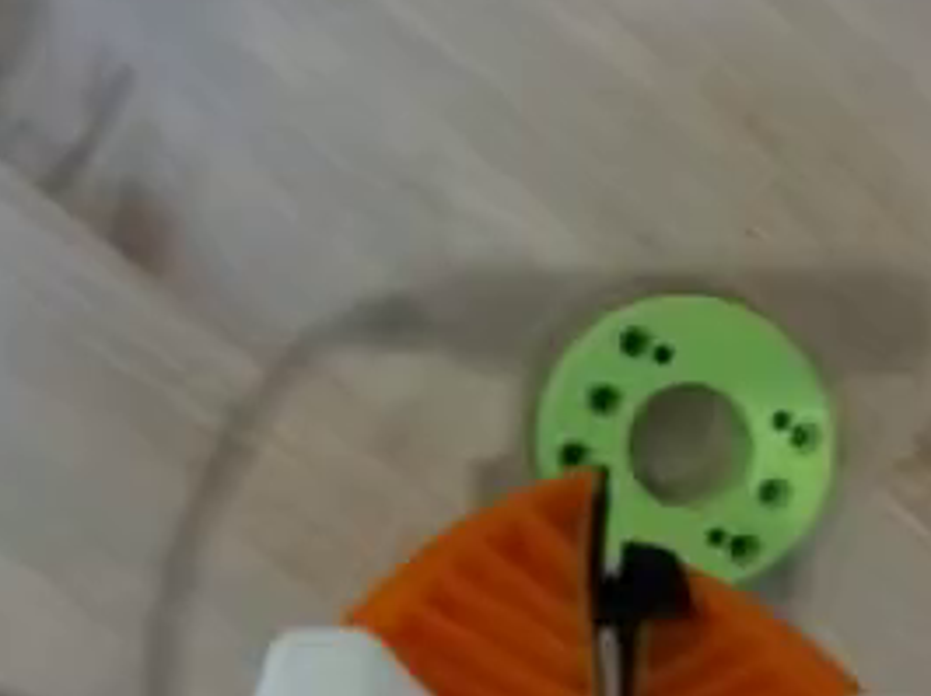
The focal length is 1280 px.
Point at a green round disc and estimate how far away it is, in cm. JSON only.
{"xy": [673, 341], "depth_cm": 37.7}
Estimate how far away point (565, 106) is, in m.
0.384
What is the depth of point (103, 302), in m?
0.376
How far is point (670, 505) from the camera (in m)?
0.384
